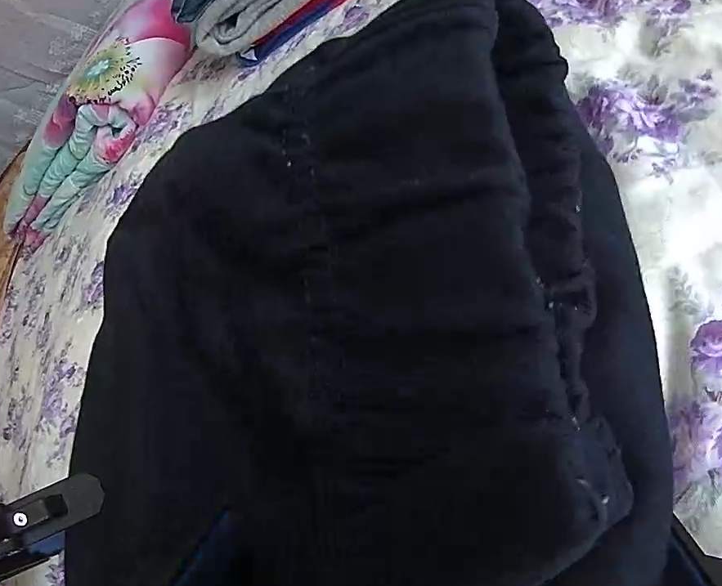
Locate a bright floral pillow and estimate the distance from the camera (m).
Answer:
[109, 90], 0.470 m

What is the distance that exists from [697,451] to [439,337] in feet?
0.206

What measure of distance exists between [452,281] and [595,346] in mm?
32

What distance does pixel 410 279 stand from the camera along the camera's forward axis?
0.087 meters

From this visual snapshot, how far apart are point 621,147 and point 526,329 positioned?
97mm

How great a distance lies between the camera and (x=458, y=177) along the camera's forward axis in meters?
0.087

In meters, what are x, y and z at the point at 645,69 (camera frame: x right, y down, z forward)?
(0.096, -0.085, 0.147)

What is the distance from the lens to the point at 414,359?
83 mm

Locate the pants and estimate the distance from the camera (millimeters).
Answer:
[371,319], 89 millimeters

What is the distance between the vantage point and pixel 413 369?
0.083 metres

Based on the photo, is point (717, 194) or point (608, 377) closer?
point (608, 377)

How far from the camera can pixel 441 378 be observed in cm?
8.0

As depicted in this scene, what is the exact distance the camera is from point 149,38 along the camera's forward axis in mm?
506

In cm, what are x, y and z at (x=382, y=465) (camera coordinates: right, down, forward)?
(0.3, 2.9, 8.1)

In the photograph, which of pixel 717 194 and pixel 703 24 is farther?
pixel 703 24

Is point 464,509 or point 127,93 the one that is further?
point 127,93

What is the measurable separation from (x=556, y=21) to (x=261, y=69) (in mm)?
264

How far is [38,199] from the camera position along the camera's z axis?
0.632 m

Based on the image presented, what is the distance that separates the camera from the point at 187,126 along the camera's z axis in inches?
17.06
